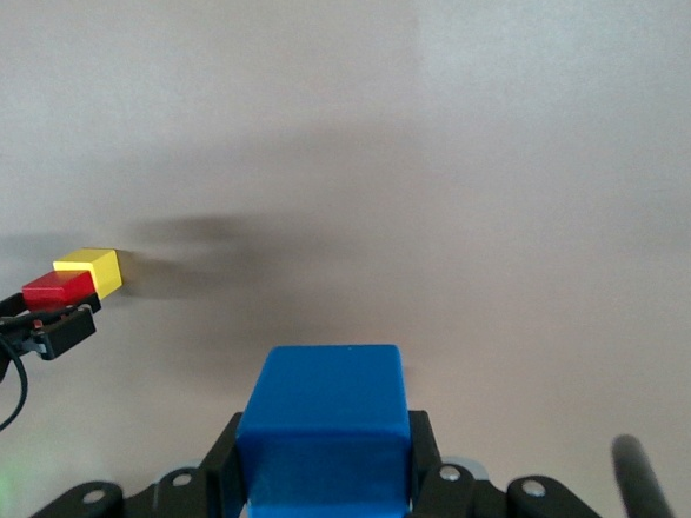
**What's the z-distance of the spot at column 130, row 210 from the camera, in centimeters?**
55.8 cm.

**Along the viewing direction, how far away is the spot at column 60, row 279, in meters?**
0.511 m.

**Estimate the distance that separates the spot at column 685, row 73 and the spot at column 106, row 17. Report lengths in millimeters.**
586 mm.

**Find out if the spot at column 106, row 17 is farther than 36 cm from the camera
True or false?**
True.

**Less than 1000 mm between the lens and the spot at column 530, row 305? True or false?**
True.

